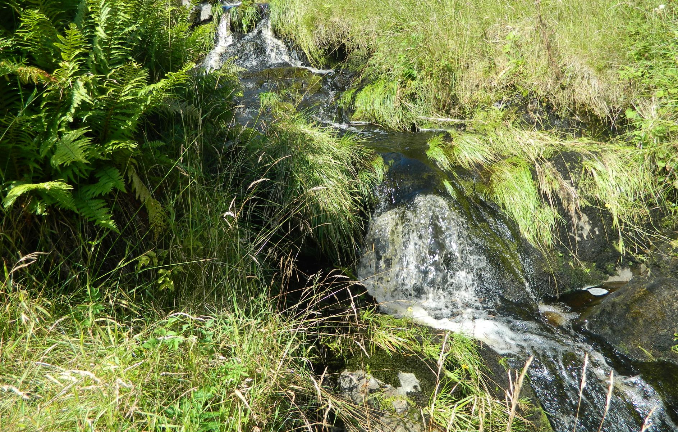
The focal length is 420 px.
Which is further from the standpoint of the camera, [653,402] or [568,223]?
[568,223]

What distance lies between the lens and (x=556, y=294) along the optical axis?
3945mm

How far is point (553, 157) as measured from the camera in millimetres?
4473

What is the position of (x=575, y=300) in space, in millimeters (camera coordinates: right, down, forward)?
(2185, 778, 3904)

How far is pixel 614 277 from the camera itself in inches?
162

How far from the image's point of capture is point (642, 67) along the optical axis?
4.57 meters

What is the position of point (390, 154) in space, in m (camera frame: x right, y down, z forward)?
(0.60, -0.71, 4.93)

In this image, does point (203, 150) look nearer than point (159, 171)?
No

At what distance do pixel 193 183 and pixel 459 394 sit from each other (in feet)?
7.16

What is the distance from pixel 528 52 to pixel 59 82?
508cm

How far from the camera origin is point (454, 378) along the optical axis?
265cm

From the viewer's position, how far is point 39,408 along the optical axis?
5.08 ft

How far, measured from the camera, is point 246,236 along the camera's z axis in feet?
9.68

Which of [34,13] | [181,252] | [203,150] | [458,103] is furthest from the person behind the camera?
[458,103]

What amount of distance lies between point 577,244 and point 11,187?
14.5ft

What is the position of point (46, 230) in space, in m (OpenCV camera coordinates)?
(-1.56, 0.08, 2.26)

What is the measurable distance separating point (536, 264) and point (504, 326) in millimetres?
842

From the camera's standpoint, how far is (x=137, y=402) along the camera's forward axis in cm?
170

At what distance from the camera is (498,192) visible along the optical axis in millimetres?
4340

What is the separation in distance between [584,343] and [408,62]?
4.15m

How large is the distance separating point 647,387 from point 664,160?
2.28 metres

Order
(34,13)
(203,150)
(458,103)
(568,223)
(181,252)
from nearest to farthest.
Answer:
(34,13), (181,252), (203,150), (568,223), (458,103)

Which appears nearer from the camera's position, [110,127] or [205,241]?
[110,127]
